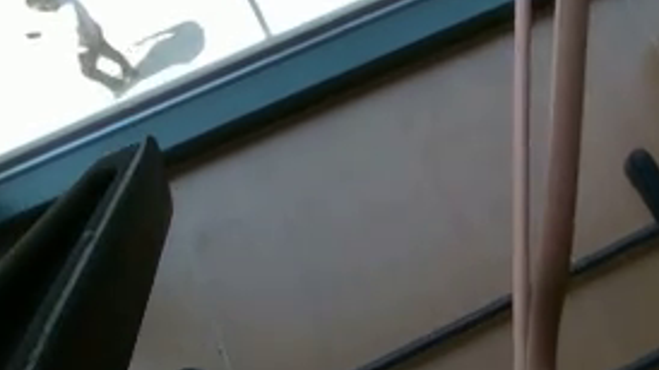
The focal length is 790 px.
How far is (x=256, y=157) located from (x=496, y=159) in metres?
0.385

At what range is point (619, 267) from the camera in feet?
3.762

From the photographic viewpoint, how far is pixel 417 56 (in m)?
1.294

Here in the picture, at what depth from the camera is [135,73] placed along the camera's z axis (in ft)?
4.397

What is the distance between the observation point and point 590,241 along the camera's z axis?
1169 millimetres

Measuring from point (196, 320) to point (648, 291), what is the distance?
2.223 feet

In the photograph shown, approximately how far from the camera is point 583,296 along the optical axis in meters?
1.141

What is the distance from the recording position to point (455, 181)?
122.4 cm

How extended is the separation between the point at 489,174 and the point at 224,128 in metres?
0.424

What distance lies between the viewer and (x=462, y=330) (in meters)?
1.144

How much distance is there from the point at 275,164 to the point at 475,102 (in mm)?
336

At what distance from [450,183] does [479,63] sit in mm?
214

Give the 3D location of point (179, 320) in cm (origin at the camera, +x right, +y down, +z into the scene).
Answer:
(-22.3, 20.4, 121.2)

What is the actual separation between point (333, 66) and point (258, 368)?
0.487 metres

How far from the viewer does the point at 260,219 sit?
125.0 centimetres

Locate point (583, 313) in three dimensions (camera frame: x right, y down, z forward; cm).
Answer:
(37.5, 18.9, 113.1)

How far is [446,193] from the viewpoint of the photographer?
1.221 meters

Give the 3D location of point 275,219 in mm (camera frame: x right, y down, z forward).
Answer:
(-81, 54, 1247)
